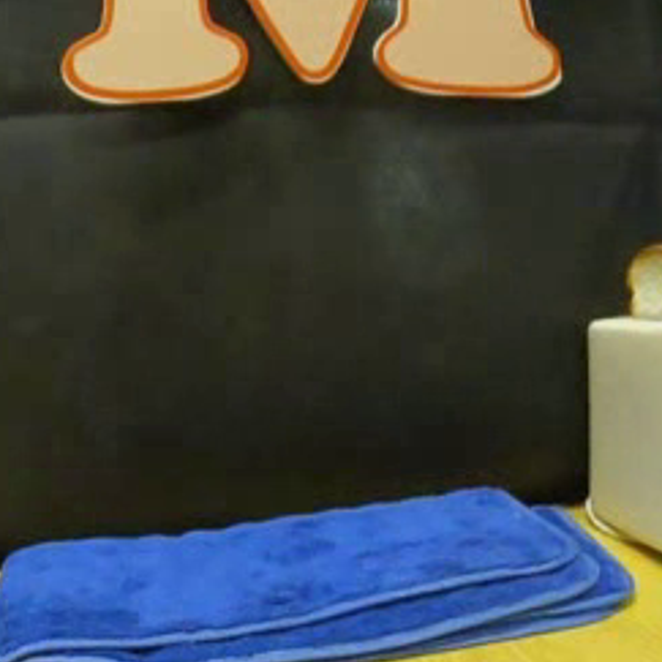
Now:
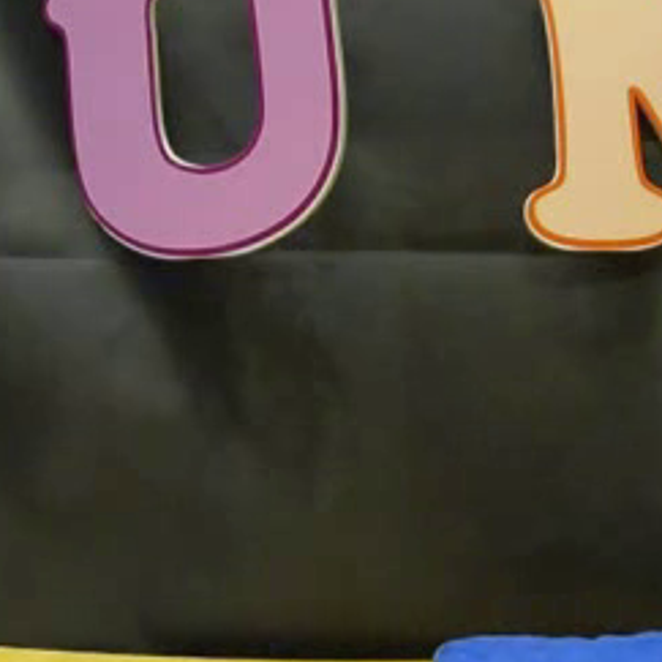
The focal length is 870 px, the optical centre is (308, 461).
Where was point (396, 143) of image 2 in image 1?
out of view
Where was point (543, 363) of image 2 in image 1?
[95, 235]
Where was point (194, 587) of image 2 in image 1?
out of view
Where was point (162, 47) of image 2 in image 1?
out of view
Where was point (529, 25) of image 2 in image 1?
out of view
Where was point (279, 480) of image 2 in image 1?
out of view
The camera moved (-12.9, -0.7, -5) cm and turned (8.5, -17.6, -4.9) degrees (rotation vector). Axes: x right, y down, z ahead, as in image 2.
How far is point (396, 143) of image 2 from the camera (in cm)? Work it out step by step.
Same point in image 1: out of view, so can't triangulate
Estimated depth ≈ 62.6 cm
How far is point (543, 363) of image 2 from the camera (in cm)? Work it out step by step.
Same point in image 1: (95, 235)
Lens distortion: too large to triangulate
Estimated depth ≈ 62.6 cm
